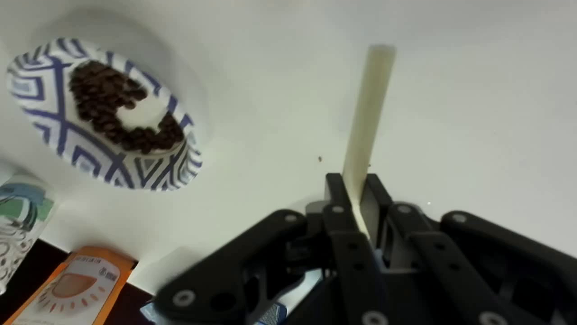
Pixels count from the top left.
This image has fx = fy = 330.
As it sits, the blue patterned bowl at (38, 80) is 0.04 m tall.
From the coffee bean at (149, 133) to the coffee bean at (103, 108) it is 0.04 m.
